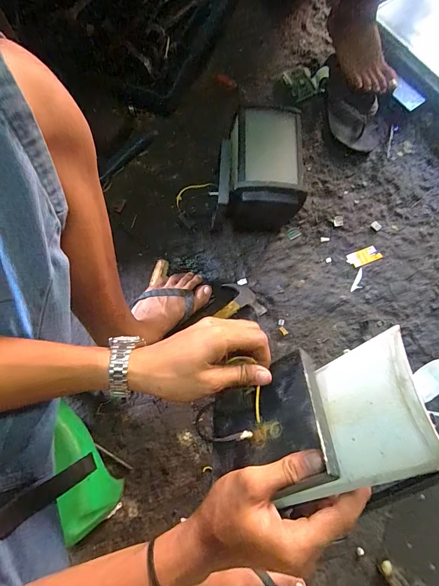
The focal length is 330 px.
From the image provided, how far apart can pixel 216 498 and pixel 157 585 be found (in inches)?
3.02

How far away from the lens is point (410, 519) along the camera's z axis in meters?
0.57

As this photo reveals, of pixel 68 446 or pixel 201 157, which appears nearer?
pixel 68 446

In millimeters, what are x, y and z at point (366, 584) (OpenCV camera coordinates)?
(253, 503, 570)

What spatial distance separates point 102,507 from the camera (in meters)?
0.53

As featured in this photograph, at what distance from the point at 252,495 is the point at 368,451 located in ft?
0.32

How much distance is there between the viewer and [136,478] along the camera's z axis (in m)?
0.61

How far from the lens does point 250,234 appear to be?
0.72m

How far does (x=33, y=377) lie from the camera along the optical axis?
0.30 metres

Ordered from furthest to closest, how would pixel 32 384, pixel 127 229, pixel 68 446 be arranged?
pixel 127 229 → pixel 68 446 → pixel 32 384

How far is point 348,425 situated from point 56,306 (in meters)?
0.29

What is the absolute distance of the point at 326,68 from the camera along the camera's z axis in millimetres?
777

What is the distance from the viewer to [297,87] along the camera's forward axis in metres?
0.81

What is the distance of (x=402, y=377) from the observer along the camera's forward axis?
0.827 feet

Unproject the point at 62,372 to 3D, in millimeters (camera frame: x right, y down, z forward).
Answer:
(-142, 72, 300)

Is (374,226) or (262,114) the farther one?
(374,226)

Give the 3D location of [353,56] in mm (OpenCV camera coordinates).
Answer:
(312, -551, 771)

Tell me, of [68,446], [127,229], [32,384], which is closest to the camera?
[32,384]

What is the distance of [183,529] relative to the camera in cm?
27.4

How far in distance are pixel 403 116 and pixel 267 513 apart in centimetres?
88.6

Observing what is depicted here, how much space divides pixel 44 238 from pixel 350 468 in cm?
31.5

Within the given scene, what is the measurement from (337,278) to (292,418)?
0.46 meters
